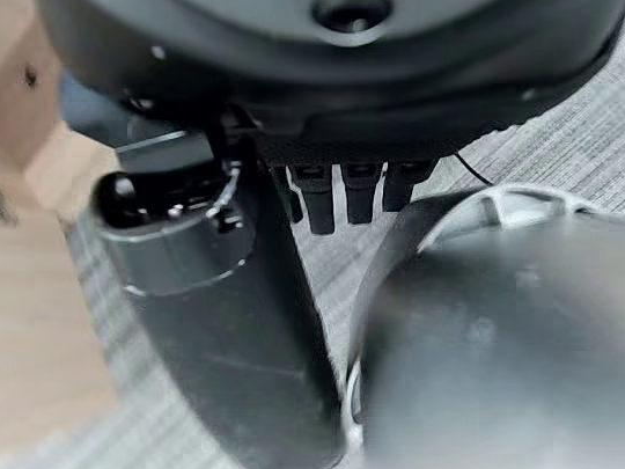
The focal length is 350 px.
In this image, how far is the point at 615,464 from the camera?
0.056m

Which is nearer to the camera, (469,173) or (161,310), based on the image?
(161,310)

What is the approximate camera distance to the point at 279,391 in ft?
0.232

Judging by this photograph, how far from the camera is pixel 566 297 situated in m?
0.083

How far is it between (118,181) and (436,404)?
8.0 centimetres

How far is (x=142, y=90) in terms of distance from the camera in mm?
50

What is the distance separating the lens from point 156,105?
0.171 ft

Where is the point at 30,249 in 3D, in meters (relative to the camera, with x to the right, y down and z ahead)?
(-0.435, 0.025, 0.563)

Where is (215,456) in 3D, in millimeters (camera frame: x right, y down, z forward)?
(-153, 353, 538)

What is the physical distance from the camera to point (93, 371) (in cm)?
55.7

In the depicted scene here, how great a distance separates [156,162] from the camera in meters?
0.055

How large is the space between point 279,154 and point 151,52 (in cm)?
2.9

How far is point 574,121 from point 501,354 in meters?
0.485

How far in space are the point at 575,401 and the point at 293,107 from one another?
0.076 meters

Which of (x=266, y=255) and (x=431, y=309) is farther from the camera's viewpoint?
(x=431, y=309)

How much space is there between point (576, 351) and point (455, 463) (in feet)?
0.118

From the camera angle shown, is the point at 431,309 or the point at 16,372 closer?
the point at 431,309

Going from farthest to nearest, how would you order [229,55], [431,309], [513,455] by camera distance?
[431,309], [513,455], [229,55]

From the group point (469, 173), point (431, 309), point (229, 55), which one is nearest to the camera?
point (229, 55)

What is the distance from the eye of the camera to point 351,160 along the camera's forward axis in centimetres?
7.7

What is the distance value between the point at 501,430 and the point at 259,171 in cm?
7.1

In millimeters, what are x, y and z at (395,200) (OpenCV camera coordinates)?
(37, -15, 155)

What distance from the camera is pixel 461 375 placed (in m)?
0.079
